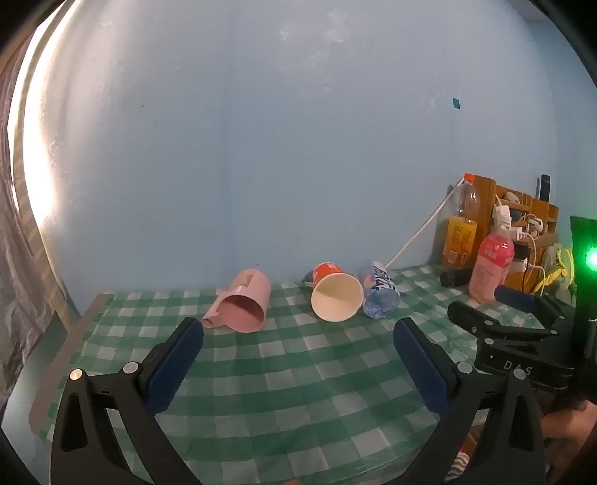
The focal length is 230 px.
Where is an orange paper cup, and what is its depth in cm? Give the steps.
Pixel: (336, 297)
Edge pixels: (312, 290), (363, 294)
Apparent size = sqrt((363 - 312)**2 + (294 - 290)**2) = 51 px
Physical size ~ 8.7 cm
Distance = focal length * physical size / apparent size = 230 * 8.7 / 51 = 39.2 cm
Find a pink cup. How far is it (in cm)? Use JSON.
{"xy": [239, 309], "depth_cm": 36.9}
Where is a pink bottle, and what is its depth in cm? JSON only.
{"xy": [490, 278], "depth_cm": 35.7}
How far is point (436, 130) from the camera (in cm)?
44.1
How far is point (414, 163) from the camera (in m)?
0.463
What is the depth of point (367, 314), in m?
0.392
